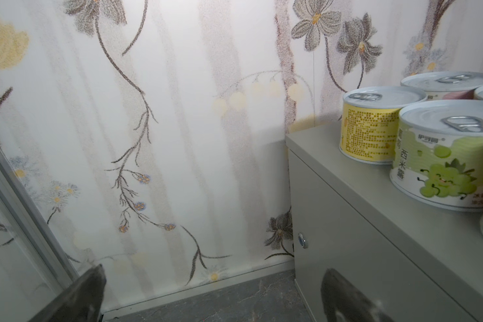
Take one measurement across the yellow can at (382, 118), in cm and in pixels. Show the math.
True span ≈ 9.1 cm
Edges: (380, 164), (385, 86)
Span in the image = √((385 − 380)² + (164 − 86)²) = 78 px
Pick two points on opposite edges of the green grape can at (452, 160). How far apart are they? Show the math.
True span ≈ 9.4 cm
Edges: (445, 208), (462, 99)
Span in the image = √((462 − 445)² + (208 − 99)²) = 110 px
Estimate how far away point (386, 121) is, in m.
0.22
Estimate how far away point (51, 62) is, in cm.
35.2
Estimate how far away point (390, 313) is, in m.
0.21
